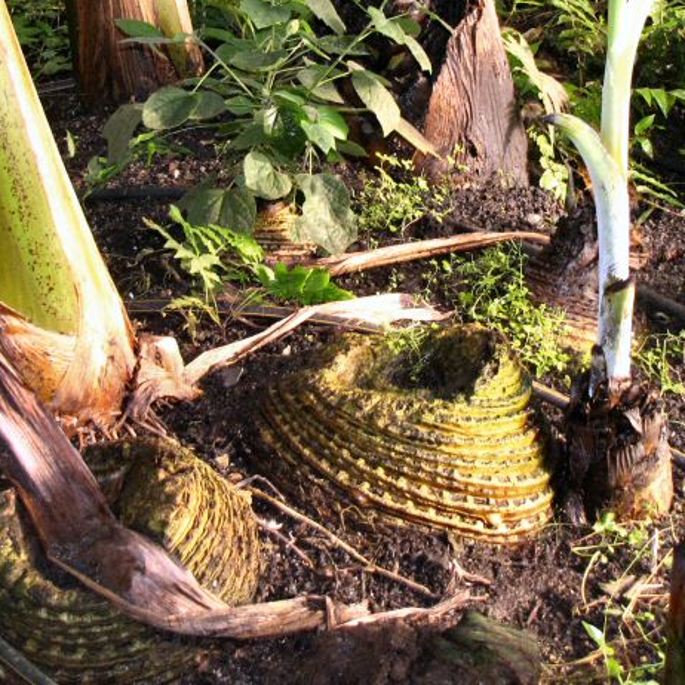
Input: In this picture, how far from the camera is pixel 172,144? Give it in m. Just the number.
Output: 2.48
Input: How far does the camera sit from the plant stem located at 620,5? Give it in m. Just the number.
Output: 1.75
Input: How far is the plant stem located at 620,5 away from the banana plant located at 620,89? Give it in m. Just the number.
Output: 0.09
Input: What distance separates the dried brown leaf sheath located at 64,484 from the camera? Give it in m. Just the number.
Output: 1.69
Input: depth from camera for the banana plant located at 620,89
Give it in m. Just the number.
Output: 1.74
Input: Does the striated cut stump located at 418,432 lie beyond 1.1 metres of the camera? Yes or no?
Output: Yes
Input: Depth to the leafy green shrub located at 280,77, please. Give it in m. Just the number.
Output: 2.35
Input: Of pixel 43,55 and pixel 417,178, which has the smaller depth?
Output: pixel 417,178
